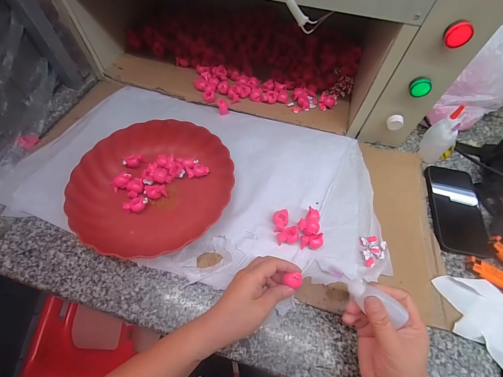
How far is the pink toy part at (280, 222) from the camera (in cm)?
38.2
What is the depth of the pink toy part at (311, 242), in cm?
36.4
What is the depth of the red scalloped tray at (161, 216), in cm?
39.2
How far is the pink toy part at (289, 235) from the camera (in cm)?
37.0
